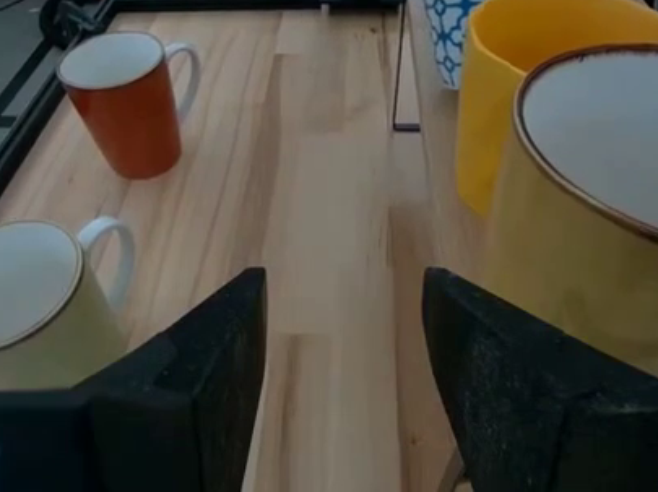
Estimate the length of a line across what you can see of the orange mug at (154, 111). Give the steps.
Physical size ≈ 13.1 cm
Opposite edges: (109, 34), (179, 154)
Size in the image = √((179 - 109)² + (154 - 34)²) = 139 px
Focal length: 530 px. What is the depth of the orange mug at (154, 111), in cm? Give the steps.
Depth = focal length × physical size / size in the image = 530 × 13.1 / 139 = 49.9 cm
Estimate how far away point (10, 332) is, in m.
0.288
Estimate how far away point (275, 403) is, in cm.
37.2
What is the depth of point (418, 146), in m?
0.540
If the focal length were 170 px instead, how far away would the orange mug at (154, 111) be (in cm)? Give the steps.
Depth = focal length × physical size / size in the image = 170 × 13.1 / 139 = 16.0 cm
